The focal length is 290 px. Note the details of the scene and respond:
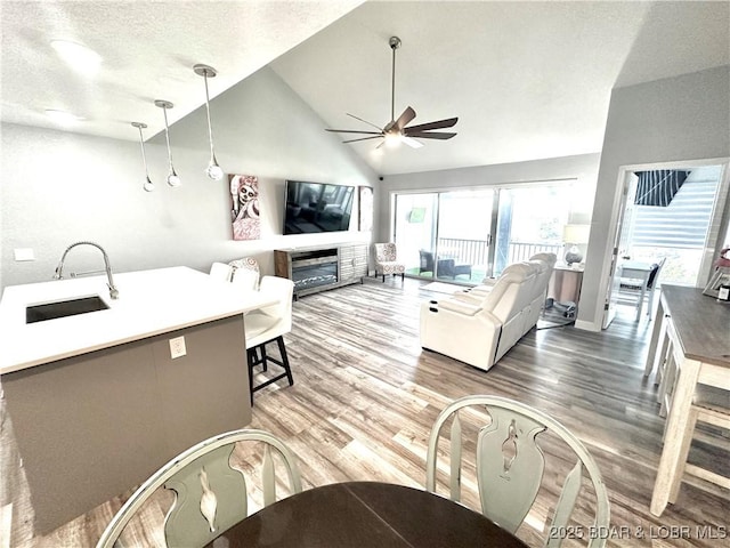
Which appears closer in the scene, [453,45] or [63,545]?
[63,545]

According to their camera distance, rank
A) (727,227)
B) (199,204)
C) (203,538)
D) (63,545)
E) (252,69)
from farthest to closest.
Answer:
(199,204) → (727,227) → (252,69) → (63,545) → (203,538)

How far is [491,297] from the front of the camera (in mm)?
2783

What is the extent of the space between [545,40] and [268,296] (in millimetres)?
3807

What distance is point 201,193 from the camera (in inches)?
167

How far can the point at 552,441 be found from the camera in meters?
1.98

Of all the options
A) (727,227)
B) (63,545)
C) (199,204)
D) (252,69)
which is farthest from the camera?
(199,204)

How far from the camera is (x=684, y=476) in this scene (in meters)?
1.64

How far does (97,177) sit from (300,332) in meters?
2.96

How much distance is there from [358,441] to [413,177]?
5.97 metres

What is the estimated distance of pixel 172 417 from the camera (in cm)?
173

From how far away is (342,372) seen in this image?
2.80 meters

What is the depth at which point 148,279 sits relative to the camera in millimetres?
2744

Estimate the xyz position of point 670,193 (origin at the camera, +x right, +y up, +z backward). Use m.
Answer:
(5.29, 1.39, -5.06)

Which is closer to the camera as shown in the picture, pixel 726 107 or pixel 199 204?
pixel 726 107

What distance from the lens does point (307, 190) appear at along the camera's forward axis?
5375mm

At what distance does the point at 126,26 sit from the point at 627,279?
6.09 meters

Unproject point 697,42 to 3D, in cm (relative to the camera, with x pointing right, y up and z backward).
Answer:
(304, 211, -267)

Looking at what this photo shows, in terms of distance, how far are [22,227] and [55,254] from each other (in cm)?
35

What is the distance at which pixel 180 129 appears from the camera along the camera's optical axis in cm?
393

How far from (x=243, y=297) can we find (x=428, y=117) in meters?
4.14

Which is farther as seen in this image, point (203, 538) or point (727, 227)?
point (727, 227)

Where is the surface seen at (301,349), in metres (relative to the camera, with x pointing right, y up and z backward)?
(-0.71, -0.85, -3.25)
